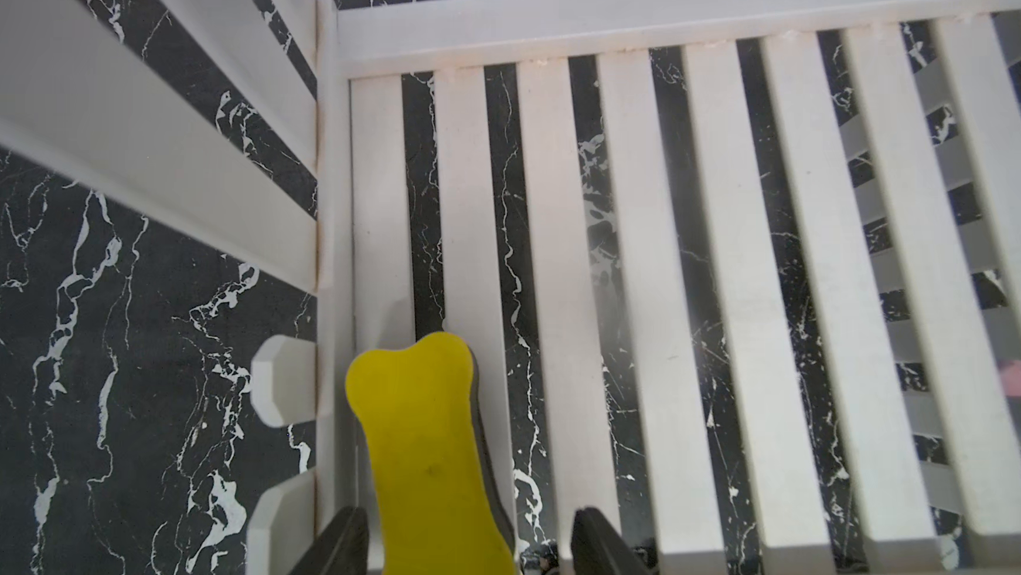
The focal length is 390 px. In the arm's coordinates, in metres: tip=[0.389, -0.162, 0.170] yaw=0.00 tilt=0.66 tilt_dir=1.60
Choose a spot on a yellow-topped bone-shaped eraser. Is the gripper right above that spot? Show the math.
Yellow-topped bone-shaped eraser: pixel (411, 389)
Going straight down, the gripper lands at: (473, 516)
Gap right in the image ≈ -0.017 m
Gap up in the image ≈ 0.031 m
Image right, in the arm's axes = (cos(yaw), sin(yaw)) = (cos(0.00), sin(0.00)) = (1.000, 0.000)
Image up, in the arm's axes = (-sin(yaw), cos(yaw)) = (0.000, 1.000)
Move = gap right × image right + gap up × image up = -0.017 × (1.000, 0.000) + 0.031 × (0.000, 1.000) = (-0.017, 0.031) m
Target = tip + move = (0.389, -0.162) + (-0.017, 0.031) = (0.372, -0.131) m
Length of the move = √((-0.017)² + 0.031²) = 0.035 m
Lined up (within 0.02 m)? 0.035 ≥ 0.02, so no
